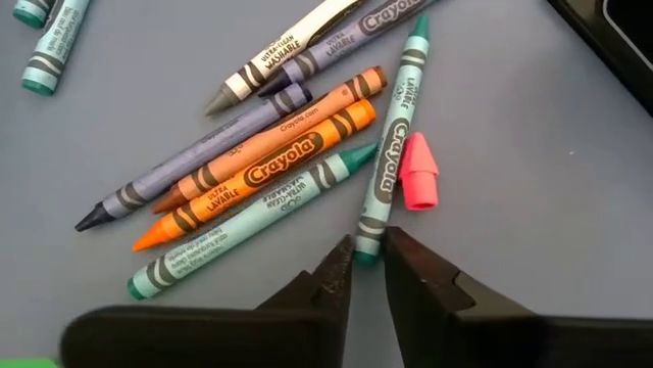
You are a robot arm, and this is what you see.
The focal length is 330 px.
> What distance separates the point at <166, 253> from the small pink eraser cap located at <418, 174>? Roughly is fine.
About 8 cm.
> Where along the depth axis is the small pink eraser cap located at <418, 174>, counting from the camera? Roughly is fine.
About 10 cm.
> Depth reading at the point at <16, 186>? Roughly is fine.
About 12 cm.
> Need depth of the point at <414, 59> from the camera. Roughly is fine.
About 11 cm.
